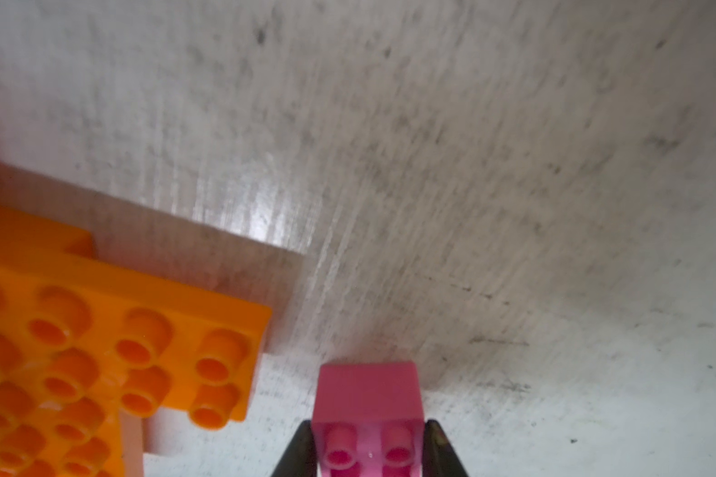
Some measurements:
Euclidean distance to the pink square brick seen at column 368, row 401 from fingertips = 0.6 inches.
